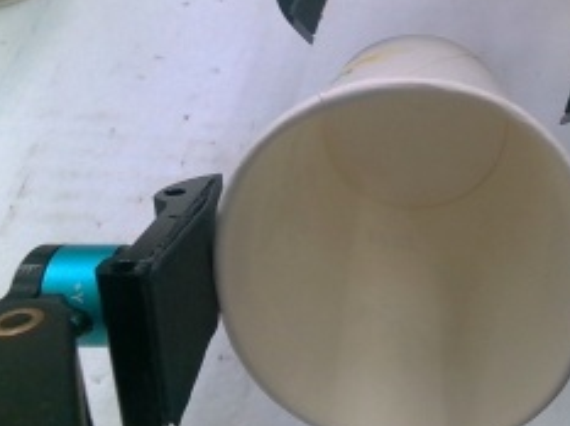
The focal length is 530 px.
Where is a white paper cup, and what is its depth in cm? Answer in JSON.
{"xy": [409, 236], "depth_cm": 14.4}
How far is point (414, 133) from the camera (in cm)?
13.4
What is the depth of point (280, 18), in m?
0.29
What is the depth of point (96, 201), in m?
0.23
